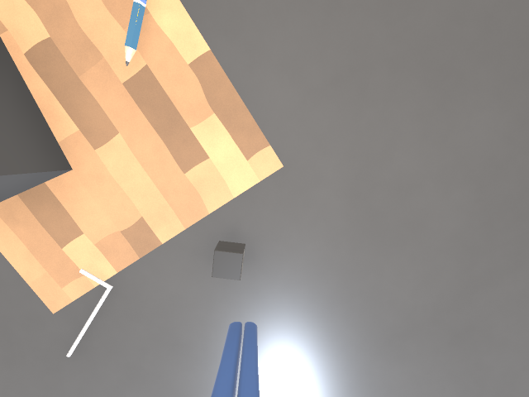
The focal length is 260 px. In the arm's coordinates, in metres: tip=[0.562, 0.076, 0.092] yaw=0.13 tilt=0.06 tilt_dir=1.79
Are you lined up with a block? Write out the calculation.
Block: at (228, 260)
Where the gripper would land: (254, 235)
Offset right in the image ≈ -0.018 m
Offset up in the image ≈ -0.013 m
Image right, in the arm's axes = (cos(yaw), sin(yaw)) = (cos(0.13), sin(0.13)) = (0.992, 0.130)
Image up, in the arm's axes = (-sin(yaw), cos(yaw)) = (-0.130, 0.992)
Move = offset right × image right + offset up × image up = -0.018 × (0.992, 0.130) + (-0.013) × (-0.130, 0.992) = (-0.016, -0.015) m
New position = tip + move = (0.562, 0.076) + (-0.016, -0.015) = (0.546, 0.061) m
Length of the move = √((-0.016)² + (-0.015)²) = 0.022 m
Lined up (within 0.02 m)? 0.022 ≥ 0.02, so no
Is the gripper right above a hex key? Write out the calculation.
Hex key: at (94, 311)
Where the gripper would land: (254, 235)
Offset right in the image ≈ -0.126 m
Offset up in the image ≈ -0.064 m
Image right, in the arm's axes = (cos(yaw), sin(yaw)) = (cos(0.13), sin(0.13)) = (0.992, 0.130)
Image up, in the arm's axes = (-sin(yaw), cos(yaw)) = (-0.130, 0.992)
Move = offset right × image right + offset up × image up = -0.126 × (0.992, 0.130) + (-0.064) × (-0.130, 0.992) = (-0.117, -0.080) m
New position = tip + move = (0.562, 0.076) + (-0.117, -0.080) = (0.445, -0.004) m
Length of the move = √((-0.117)² + (-0.080)²) = 0.142 m
Lined up (within 0.02 m)? 0.142 ≥ 0.02, so no
